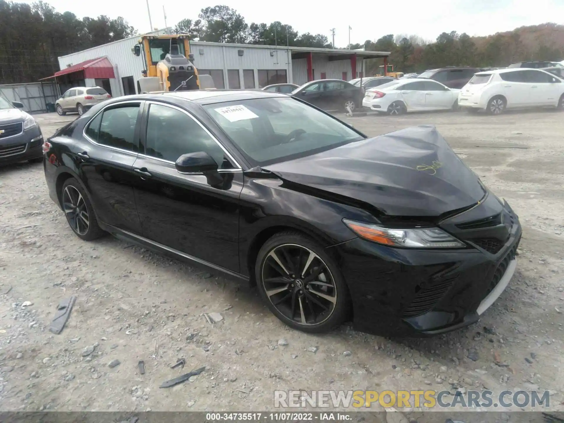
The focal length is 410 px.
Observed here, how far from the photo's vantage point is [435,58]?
55.7 metres

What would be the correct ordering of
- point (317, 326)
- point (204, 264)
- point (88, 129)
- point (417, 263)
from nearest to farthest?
point (417, 263), point (317, 326), point (204, 264), point (88, 129)

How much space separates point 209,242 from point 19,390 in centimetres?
145

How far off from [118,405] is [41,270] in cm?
221

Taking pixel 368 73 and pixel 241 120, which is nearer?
pixel 241 120

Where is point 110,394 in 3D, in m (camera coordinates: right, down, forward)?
(-0.99, 1.05, 2.35)

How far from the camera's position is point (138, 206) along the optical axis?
3.53 metres

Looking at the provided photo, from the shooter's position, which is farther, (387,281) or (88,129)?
(88,129)

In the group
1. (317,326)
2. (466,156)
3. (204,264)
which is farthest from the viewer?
(466,156)

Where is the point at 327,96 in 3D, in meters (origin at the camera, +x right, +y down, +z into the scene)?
(1.91, -4.77, 16.95)

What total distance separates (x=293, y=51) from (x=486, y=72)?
2188 cm

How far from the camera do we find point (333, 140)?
11.3 feet

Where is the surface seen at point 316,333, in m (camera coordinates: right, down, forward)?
(0.23, 0.81, 2.72)

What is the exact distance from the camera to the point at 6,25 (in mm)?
58594

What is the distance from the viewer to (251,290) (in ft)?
11.1

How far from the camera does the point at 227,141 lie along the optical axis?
2977 mm

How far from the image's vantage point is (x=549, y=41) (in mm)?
56375

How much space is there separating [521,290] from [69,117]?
25947 millimetres

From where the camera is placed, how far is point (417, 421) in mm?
2064

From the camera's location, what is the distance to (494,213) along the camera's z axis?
257 centimetres

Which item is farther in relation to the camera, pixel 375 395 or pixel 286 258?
pixel 286 258

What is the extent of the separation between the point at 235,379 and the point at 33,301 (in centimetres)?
202

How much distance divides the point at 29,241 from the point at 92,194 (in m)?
1.24
